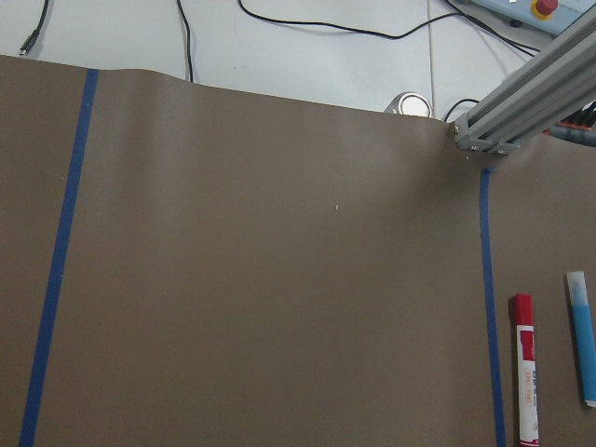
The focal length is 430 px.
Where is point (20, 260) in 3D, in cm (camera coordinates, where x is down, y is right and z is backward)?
(2.8, -22.5, -34.8)

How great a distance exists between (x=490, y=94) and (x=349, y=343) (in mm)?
270

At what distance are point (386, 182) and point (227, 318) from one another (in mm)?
205

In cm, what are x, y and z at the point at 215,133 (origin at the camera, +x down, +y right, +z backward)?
(-8.7, -7.8, -41.2)

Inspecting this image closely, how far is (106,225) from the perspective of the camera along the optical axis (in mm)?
369

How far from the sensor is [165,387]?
1.146ft

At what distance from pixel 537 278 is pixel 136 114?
43.3 centimetres

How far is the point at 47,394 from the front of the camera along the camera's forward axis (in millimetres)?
330

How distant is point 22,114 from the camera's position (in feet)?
1.236

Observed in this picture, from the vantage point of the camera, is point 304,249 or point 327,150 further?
point 327,150

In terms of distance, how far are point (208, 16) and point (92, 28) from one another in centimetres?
14.2

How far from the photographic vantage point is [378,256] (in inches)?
16.45

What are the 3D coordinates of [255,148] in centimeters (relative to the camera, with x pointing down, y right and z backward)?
(-7.4, -4.1, -41.7)

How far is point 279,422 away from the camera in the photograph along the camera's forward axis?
14.25 inches

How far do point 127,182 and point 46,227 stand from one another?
7.4cm

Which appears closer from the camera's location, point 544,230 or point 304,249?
point 304,249

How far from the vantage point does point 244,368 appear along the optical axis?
36.6cm

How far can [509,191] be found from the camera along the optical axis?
468mm

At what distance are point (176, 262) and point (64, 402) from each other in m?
0.135

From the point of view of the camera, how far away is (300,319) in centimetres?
38.7

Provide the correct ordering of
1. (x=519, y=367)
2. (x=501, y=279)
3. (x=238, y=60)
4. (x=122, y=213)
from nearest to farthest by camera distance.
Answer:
(x=122, y=213)
(x=519, y=367)
(x=501, y=279)
(x=238, y=60)

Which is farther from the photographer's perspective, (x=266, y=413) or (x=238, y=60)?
(x=238, y=60)

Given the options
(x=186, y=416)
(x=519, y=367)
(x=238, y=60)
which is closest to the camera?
(x=186, y=416)
